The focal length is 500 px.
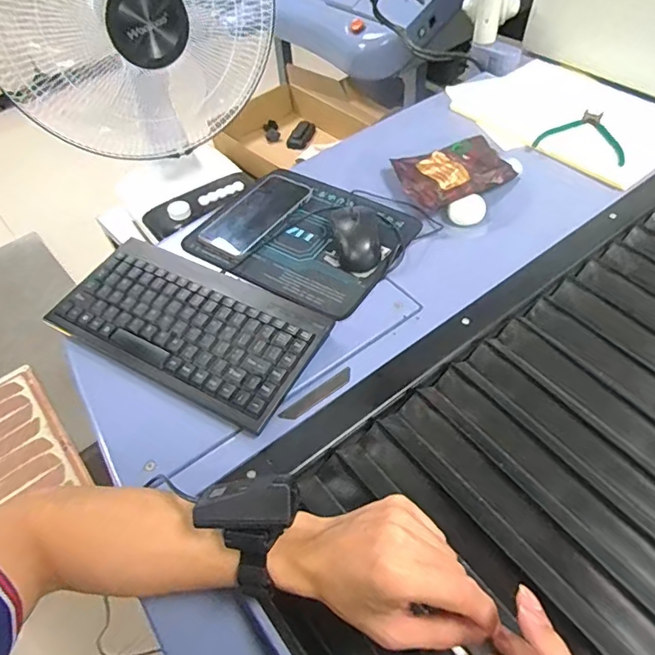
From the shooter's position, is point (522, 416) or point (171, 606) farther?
point (522, 416)

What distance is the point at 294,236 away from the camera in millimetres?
641

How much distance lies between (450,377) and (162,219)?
0.76 meters

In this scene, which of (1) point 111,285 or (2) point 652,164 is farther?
(2) point 652,164

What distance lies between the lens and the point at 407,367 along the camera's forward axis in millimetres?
512

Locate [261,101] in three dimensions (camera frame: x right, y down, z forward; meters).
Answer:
(-0.177, -0.609, 1.334)

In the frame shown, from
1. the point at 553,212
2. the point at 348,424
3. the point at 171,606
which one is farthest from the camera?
the point at 553,212

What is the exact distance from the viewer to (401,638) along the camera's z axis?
31.2cm

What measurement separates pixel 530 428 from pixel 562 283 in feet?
0.64

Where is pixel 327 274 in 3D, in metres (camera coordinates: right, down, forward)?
(0.000, -0.065, 0.603)

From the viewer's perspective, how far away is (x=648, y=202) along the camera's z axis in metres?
0.65

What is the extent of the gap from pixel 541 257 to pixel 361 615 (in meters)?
0.46

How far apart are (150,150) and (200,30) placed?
0.779 ft

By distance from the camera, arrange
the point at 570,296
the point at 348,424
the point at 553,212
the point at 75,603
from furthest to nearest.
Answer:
the point at 75,603 → the point at 553,212 → the point at 570,296 → the point at 348,424

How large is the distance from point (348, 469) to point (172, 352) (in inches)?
8.44

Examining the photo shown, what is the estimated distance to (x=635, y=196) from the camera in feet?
2.16

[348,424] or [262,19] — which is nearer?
[348,424]

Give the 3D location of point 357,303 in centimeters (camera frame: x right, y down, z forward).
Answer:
(3.4, -2.7, 56.8)

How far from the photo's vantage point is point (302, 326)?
51.9cm

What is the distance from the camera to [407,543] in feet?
1.01

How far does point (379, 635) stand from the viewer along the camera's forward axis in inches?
12.36

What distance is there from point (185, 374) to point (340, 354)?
15.7cm

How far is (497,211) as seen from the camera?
0.68 m
